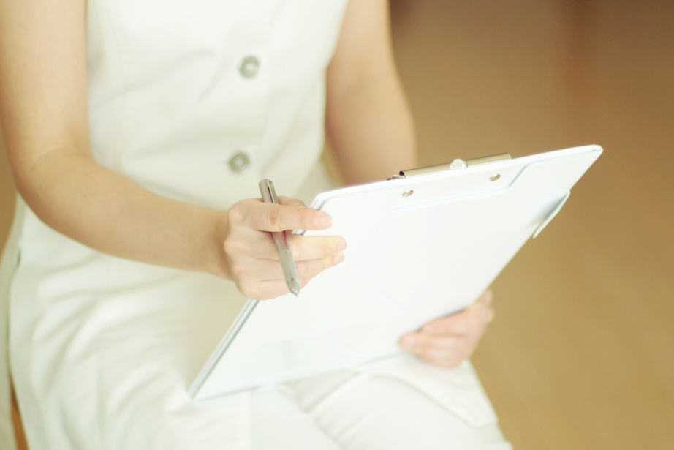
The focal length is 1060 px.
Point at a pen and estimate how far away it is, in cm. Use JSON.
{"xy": [281, 241], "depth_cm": 82.5}
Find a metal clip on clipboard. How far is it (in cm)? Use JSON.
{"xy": [452, 166], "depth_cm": 84.1}
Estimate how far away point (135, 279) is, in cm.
111.2
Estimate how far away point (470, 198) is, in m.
0.892
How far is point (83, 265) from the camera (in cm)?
110.6
